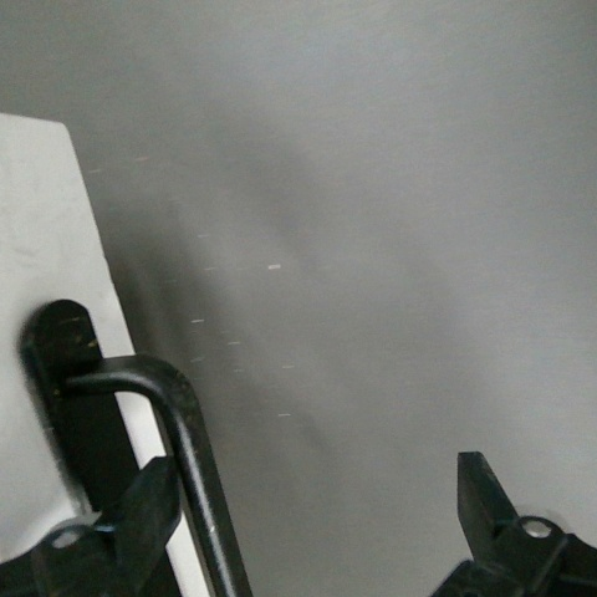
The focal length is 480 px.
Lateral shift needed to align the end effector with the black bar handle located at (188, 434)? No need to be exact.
left by 0.04 m
